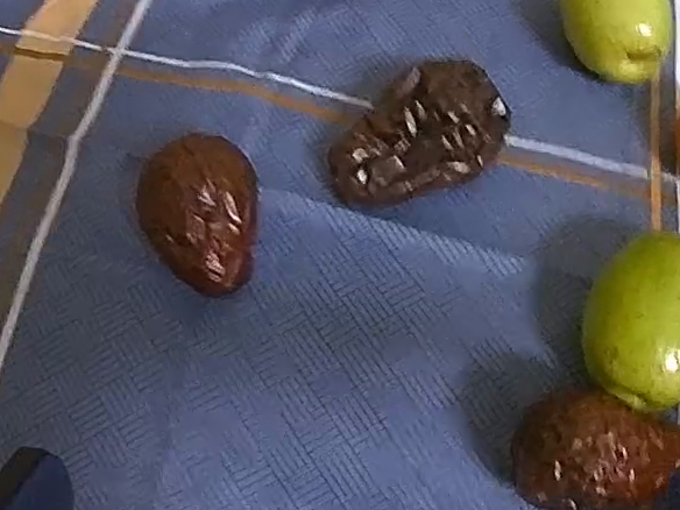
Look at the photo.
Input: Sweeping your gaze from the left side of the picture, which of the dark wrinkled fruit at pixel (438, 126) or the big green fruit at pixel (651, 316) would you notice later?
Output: The big green fruit
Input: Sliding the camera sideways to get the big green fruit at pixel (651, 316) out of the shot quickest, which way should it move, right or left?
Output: Left
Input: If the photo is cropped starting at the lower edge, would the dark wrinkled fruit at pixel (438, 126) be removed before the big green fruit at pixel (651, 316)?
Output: No
